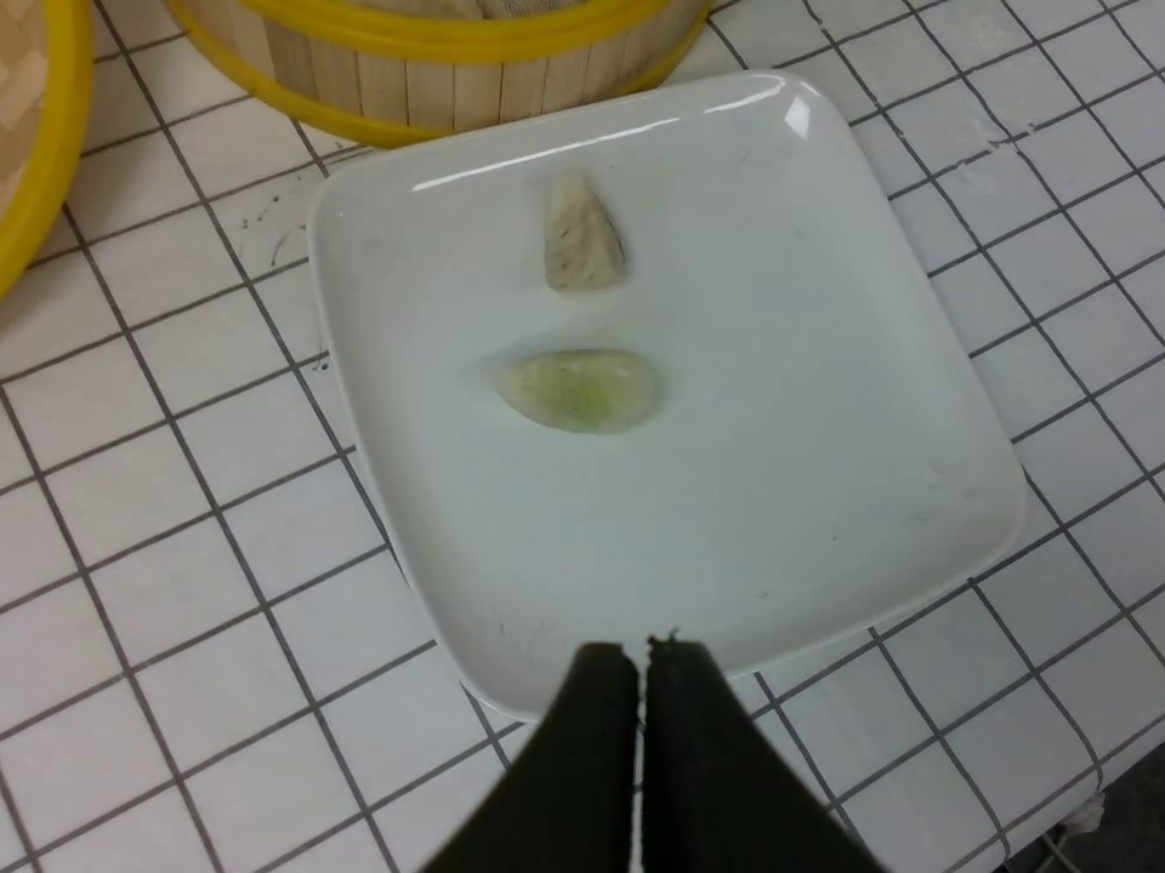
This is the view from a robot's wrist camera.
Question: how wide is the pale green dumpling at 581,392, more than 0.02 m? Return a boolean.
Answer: true

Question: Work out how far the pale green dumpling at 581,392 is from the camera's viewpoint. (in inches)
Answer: ~15.9 in

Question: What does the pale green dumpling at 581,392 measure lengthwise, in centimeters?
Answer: ~5.9 cm

